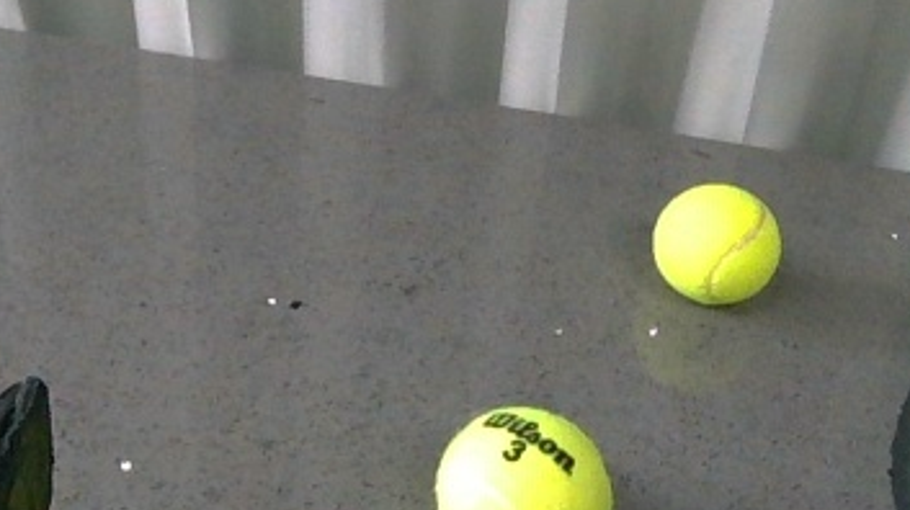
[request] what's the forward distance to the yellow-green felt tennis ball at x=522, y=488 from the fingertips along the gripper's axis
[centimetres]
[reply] ~19.8cm
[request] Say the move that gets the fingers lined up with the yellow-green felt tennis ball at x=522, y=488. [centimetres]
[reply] Right 4.7cm, down 20.9cm
